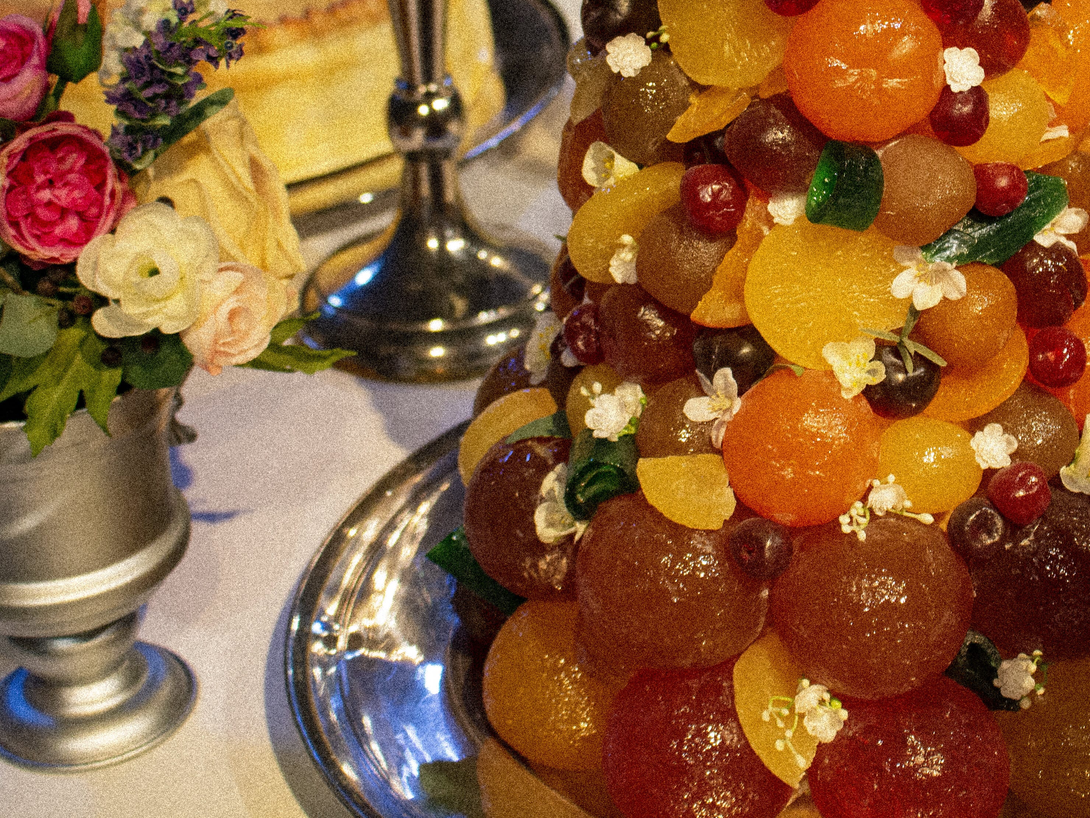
In this image, the depth of the silver urn vase at (64, 578) is roughly 869 mm.
In this image, the depth of the amber candied fruit piece at (873, 607) is roughly 794 mm.
In this image, the depth of pixel (312, 453) is roughly 1051 mm.
